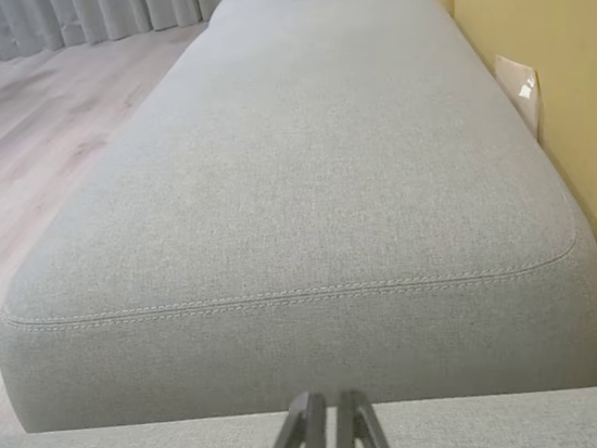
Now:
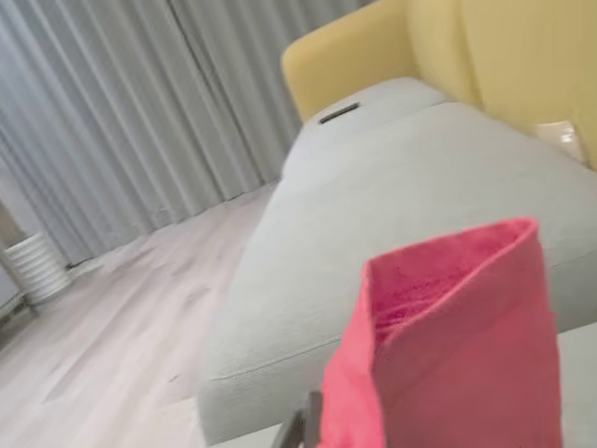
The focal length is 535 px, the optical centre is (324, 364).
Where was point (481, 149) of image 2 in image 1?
[427, 74]
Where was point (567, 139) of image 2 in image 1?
[525, 93]
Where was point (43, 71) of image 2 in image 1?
out of view
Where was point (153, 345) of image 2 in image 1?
[26, 200]
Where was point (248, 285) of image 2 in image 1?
[97, 189]
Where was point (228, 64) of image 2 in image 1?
out of view
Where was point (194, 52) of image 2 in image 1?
out of view
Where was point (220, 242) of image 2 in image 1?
[135, 84]
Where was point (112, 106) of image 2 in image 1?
out of view
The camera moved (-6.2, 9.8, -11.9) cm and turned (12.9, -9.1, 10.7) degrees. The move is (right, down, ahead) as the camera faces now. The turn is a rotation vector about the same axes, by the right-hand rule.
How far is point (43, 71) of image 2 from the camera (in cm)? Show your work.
In image 1: out of view, so can't triangulate
Estimated depth ≈ 341.2 cm
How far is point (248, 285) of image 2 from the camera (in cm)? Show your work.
In image 1: (97, 189)
Lens distortion: small
Without the rotation = (97, 189) rotated by (-12.9, 9.1, -10.7) degrees = (183, 353)
Shift in y = 353 − 285 = 68 px
Pixels from centre = 353 − 364 = -11 px
Depth = (focal length × move down − pixels from centre × move ahead) ÷ shift = (535 × 9.8 − (-11) × (-11.9)) ÷ 68 = (5243 − 130.9) ÷ 68 = 5112.1 ÷ 68 = 75.2 cm
